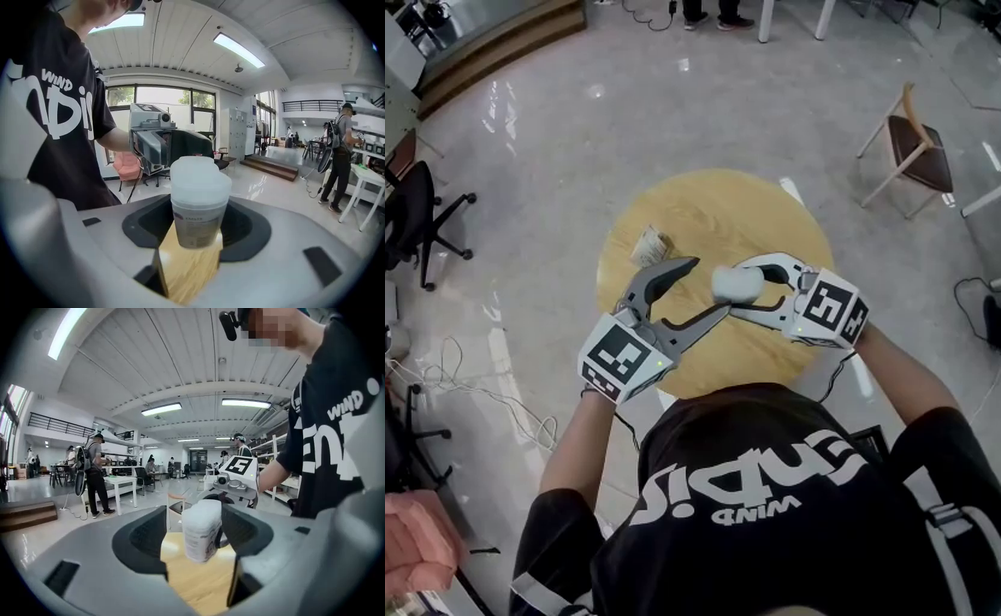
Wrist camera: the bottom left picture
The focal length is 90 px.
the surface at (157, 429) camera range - 4.0 metres
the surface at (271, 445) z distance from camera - 2.8 metres
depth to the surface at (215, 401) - 2.3 metres
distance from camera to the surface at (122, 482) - 1.6 metres
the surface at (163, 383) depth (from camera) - 1.6 metres
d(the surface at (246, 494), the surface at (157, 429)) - 4.5 metres
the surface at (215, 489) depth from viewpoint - 0.2 metres
